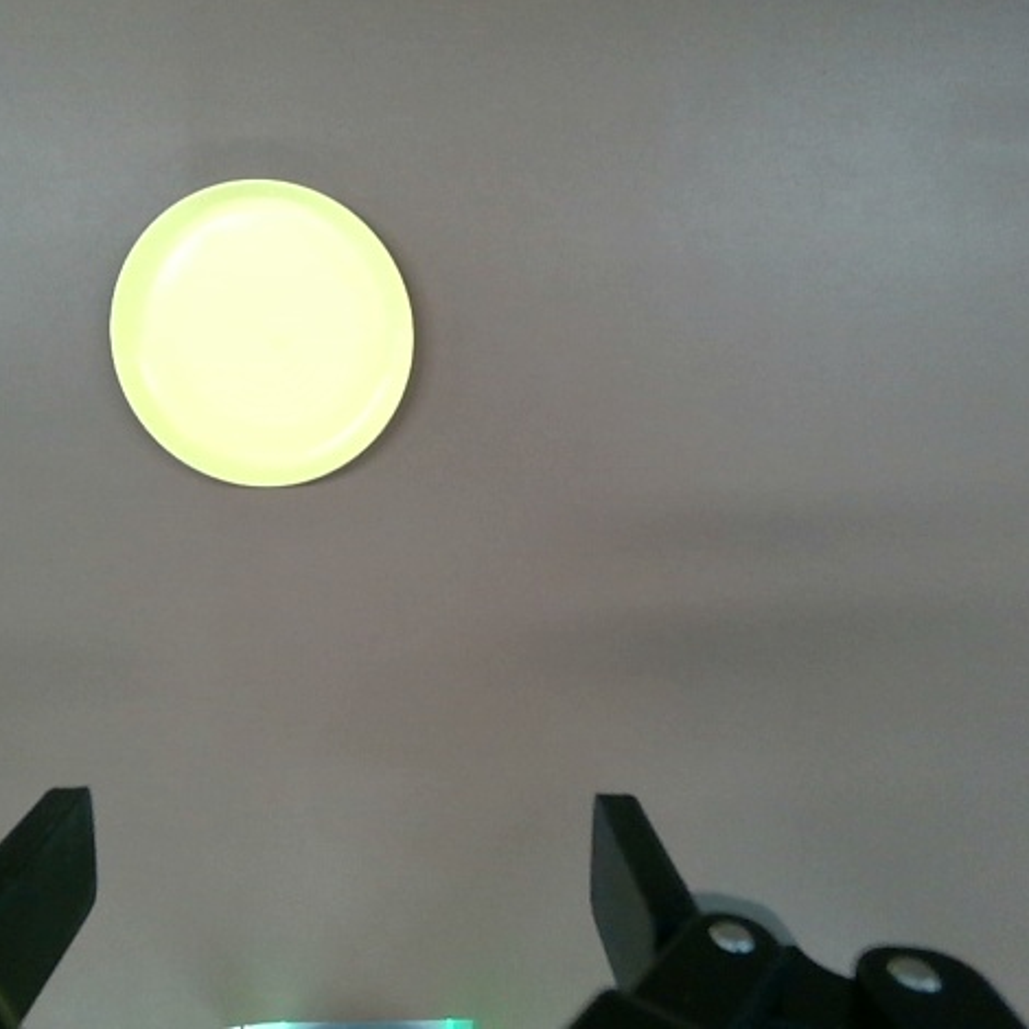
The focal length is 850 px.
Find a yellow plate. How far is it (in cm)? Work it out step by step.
Pixel: (259, 307)
Opposite edges: (261, 180), (261, 484)
Size in the image = 484 − 180 = 304 px
Physical size ≈ 18.6 cm
Depth = focal length × physical size ÷ size in the image = 850 × 18.6 ÷ 304 = 52.0 cm
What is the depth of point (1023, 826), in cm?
62.2
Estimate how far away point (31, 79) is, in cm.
50.2
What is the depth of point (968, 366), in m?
0.550
